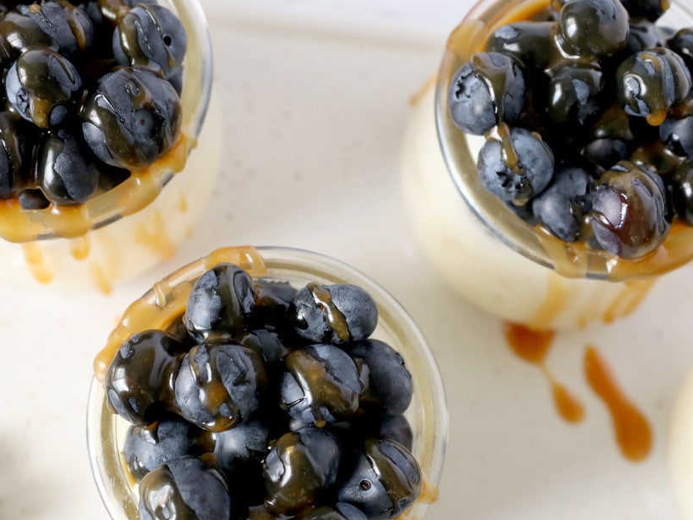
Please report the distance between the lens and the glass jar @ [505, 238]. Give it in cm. 29.9 cm
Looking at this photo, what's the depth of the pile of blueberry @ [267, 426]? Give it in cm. 26.9 cm
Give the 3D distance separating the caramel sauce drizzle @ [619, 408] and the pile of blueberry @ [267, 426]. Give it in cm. 10.8 cm
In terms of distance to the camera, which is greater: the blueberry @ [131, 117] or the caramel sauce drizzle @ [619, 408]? The caramel sauce drizzle
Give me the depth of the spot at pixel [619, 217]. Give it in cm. 28.3 cm
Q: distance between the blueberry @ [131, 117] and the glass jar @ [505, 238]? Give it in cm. 8.0 cm
